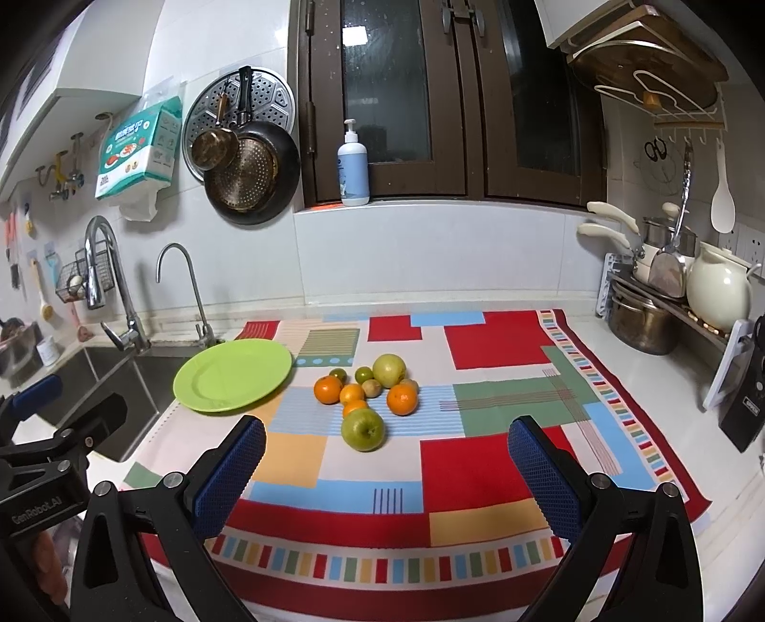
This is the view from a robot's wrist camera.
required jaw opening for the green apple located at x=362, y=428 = 4.9 cm
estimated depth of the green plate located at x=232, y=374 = 46.3 cm
